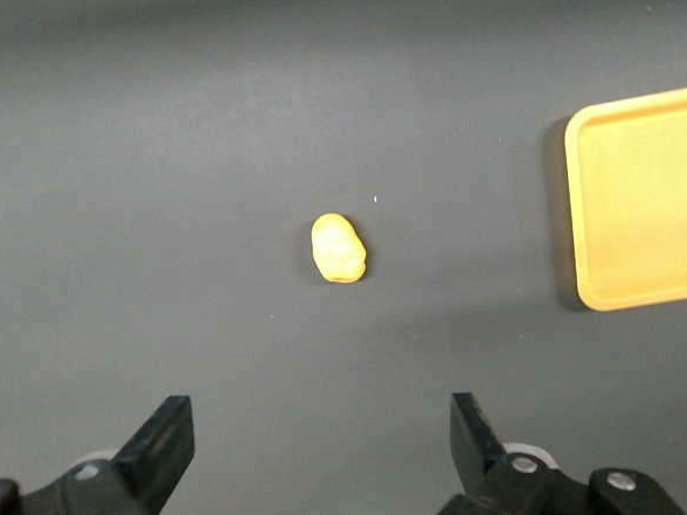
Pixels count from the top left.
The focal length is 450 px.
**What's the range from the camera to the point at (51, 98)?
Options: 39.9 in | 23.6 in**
23.6 in

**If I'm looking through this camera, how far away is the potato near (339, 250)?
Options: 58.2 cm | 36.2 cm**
58.2 cm

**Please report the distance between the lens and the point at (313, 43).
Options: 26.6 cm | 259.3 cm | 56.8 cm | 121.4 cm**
56.8 cm

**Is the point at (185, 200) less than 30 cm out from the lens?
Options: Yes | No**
No

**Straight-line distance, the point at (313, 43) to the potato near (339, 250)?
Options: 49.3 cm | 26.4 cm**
26.4 cm

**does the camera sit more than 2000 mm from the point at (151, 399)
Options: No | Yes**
No

